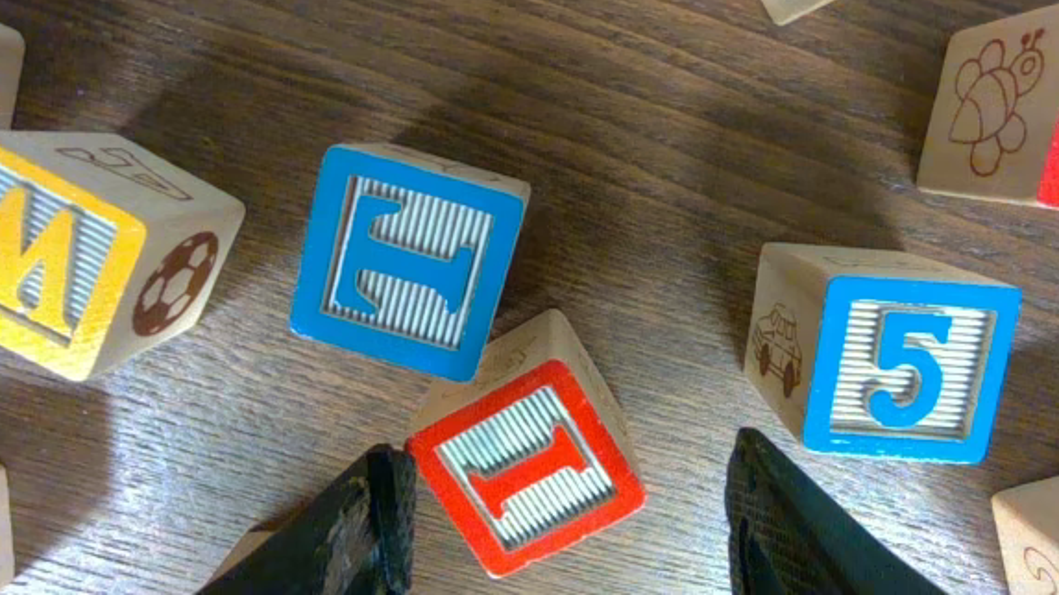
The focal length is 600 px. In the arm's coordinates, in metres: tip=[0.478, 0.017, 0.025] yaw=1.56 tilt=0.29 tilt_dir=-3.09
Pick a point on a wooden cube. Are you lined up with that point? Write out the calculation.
Wooden cube: pixel (1035, 117)
Where the gripper would land: (543, 475)
Offset right in the picture ≈ 0.074 m
Offset up in the picture ≈ 0.057 m
Picture right, in the arm's axes = (cos(yaw), sin(yaw)) = (cos(1.56), sin(1.56)) = (0.011, 1.000)
Picture up, in the arm's axes = (-sin(yaw), cos(yaw)) = (-1.000, 0.011)
Move = offset right * picture right + offset up * picture up = 0.074 * (0.011, 1.000) + 0.057 * (-1.000, 0.011) = (-0.056, 0.075) m
Goal = tip + move = (0.478, 0.017) + (-0.056, 0.075) = (0.422, 0.092) m
Length of the move = sqrt((-0.056)^2 + 0.075^2) = 0.094 m
Lined up (within 0.02 m)? 0.094 >= 0.02, so no
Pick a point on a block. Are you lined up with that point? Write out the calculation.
Block: pixel (95, 231)
Where the gripper would land: (543, 475)
Offset right in the picture ≈ -0.068 m
Offset up in the picture ≈ 0.038 m
Picture right, in the arm's axes = (cos(yaw), sin(yaw)) = (cos(1.56), sin(1.56)) = (0.011, 1.000)
Picture up, in the arm's axes = (-sin(yaw), cos(yaw)) = (-1.000, 0.011)
Move = offset right * picture right + offset up * picture up = -0.068 * (0.011, 1.000) + 0.038 * (-1.000, 0.011) = (-0.039, -0.068) m
Goal = tip + move = (0.478, 0.017) + (-0.039, -0.068) = (0.439, -0.051) m
Length of the move = sqrt((-0.039)^2 + (-0.068)^2) = 0.078 m
Lined up (within 0.02 m)? 0.078 >= 0.02, so no
